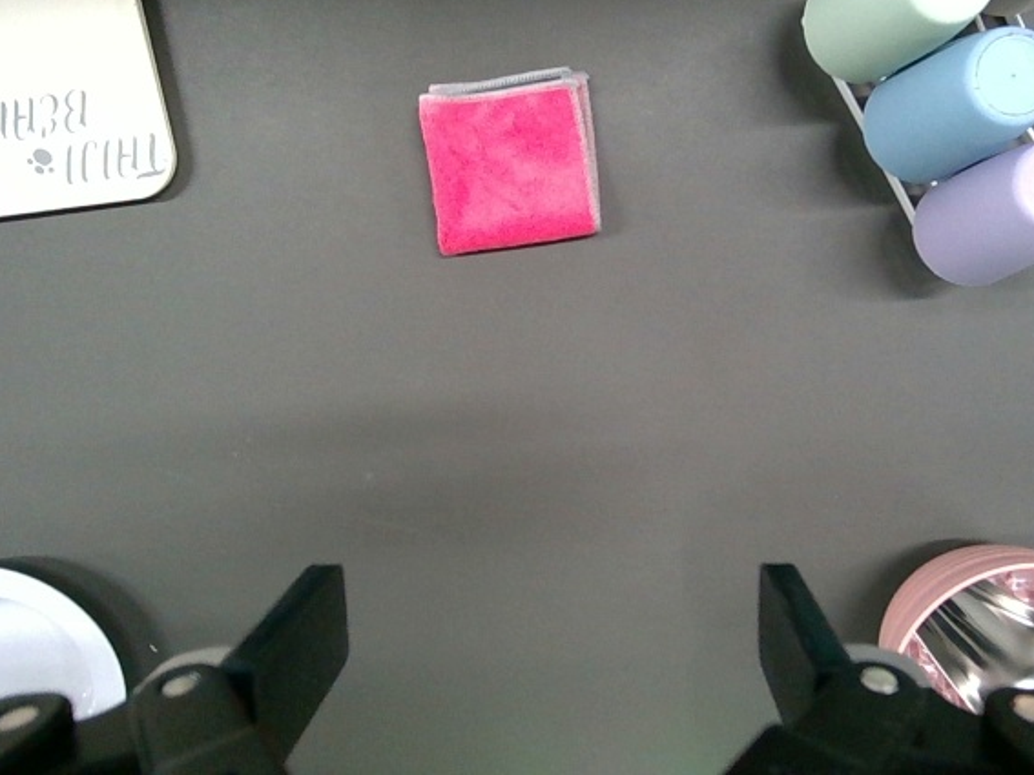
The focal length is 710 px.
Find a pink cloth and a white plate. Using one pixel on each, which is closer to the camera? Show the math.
Pink cloth: at (509, 141), depth ≈ 51.2 cm
White plate: at (51, 646), depth ≈ 58.5 cm
Compare the depths: 51.2 < 58.5
Answer: pink cloth
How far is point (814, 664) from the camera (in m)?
0.113
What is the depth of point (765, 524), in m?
0.580
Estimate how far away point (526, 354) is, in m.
0.556
